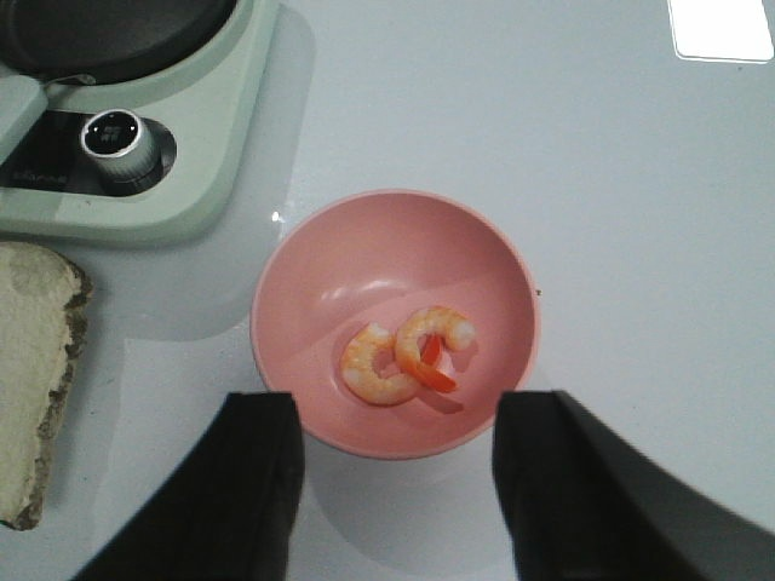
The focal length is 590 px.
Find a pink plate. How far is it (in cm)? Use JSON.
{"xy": [383, 254], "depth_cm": 33.3}
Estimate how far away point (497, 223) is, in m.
0.367
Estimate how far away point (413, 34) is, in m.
0.436
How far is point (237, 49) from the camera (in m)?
0.358
